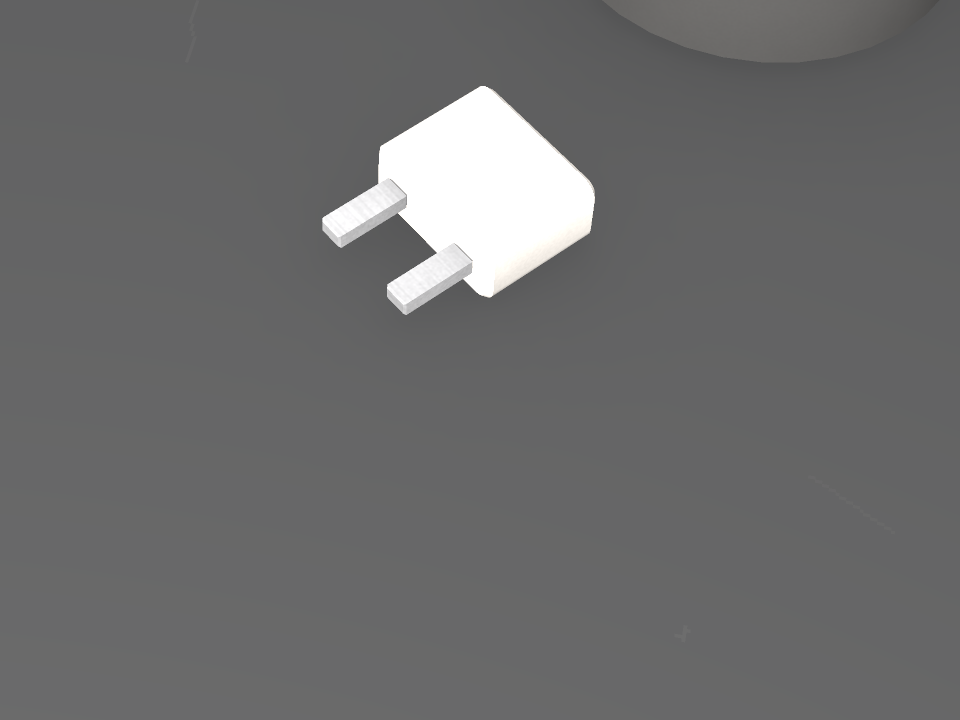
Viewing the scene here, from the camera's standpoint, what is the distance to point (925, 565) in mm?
446

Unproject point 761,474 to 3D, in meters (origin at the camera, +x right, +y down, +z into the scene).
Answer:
(0.057, 0.023, 0.457)

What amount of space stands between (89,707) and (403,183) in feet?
0.427

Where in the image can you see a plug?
(472, 199)

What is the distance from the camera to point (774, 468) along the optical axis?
45.8 cm

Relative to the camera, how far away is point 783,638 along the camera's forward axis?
43.6 centimetres

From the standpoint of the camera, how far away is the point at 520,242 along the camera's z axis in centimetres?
46.7

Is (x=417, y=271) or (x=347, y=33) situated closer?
(x=417, y=271)

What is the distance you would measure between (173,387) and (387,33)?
107mm

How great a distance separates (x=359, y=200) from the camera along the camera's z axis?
478mm

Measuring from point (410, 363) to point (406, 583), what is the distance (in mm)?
52

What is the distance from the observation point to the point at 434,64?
51.5 cm

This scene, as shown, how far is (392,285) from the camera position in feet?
1.527

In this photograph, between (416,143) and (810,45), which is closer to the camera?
(416,143)

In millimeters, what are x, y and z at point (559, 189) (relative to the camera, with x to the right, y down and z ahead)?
(17, -36, 473)

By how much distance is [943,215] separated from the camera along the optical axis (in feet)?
1.629
